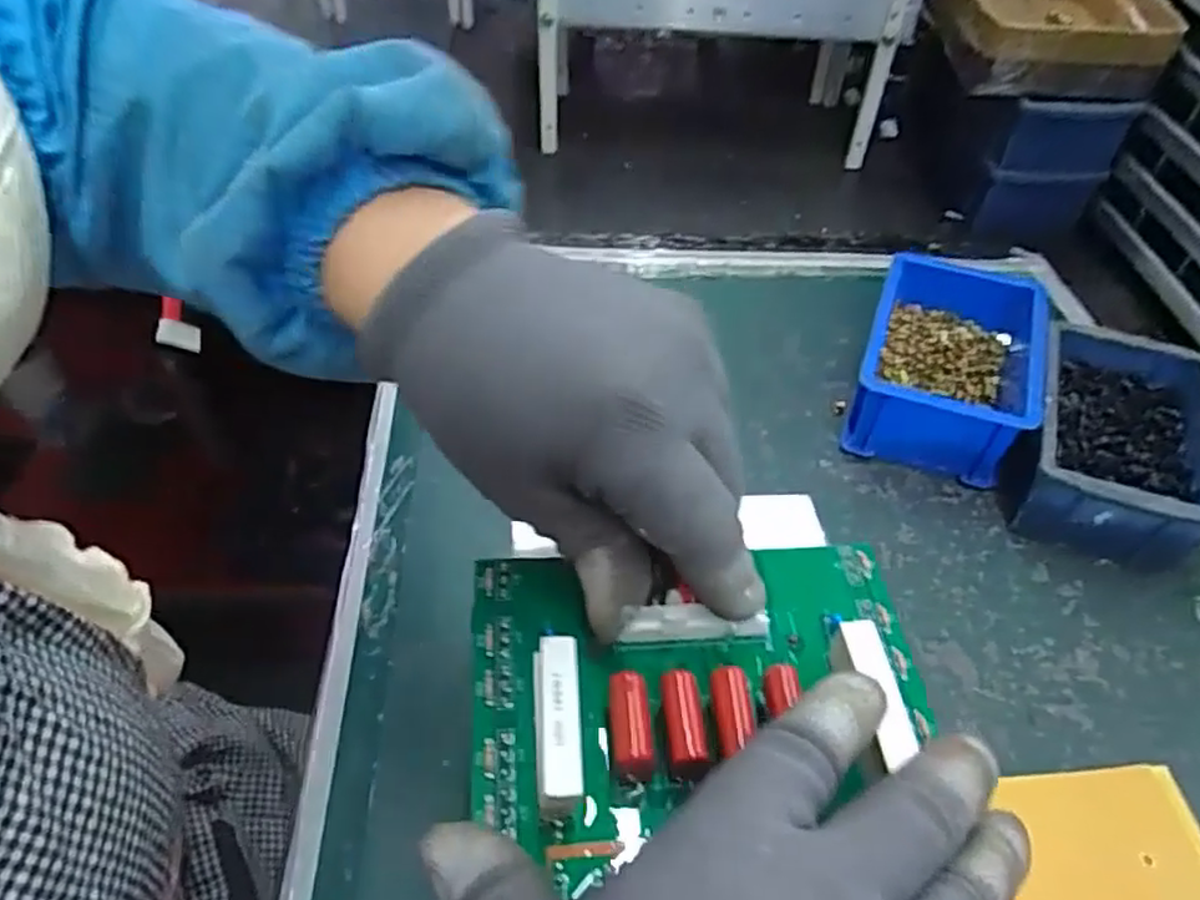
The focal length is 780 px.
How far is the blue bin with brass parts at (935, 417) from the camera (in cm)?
48.9
